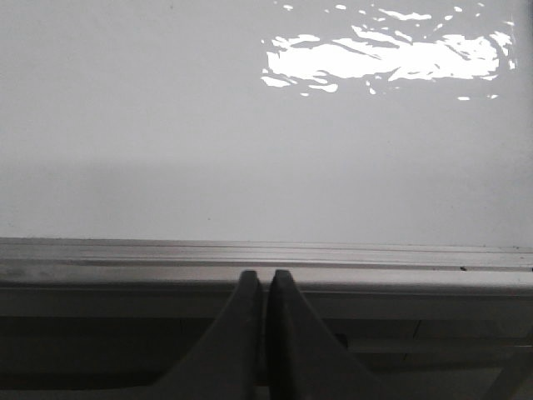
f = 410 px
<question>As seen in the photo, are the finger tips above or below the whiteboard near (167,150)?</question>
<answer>In the photo, the finger tips are below the whiteboard near (167,150).</answer>
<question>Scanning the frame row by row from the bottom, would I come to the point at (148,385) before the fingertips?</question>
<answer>Yes.</answer>
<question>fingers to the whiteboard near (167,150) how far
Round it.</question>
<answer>Something like 4 in.</answer>
